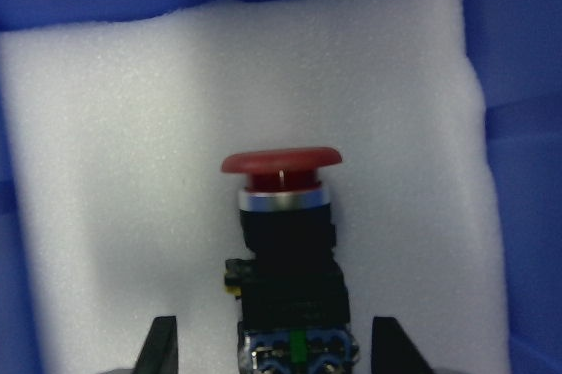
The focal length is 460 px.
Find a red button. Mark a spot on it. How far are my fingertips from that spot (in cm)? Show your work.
Where the fingertips would meet: pixel (280, 337), depth: about 16.0 cm
Red button: pixel (280, 169), depth: about 13.6 cm
Forward = object depth - fingertip depth = 13.6 - 16.0 = -2.4 cm
Right of the fingertips: about -0.2 cm
Down from the fingertips: about -5.8 cm
Straight-line distance = sqrt(forward^2 + right^2 + down^2) = sqrt((-2.4)^2 + (-0.2)^2 + (-5.8)^2) = 6.3 cm
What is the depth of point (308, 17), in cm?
17.1
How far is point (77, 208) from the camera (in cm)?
17.1
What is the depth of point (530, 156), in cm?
14.7
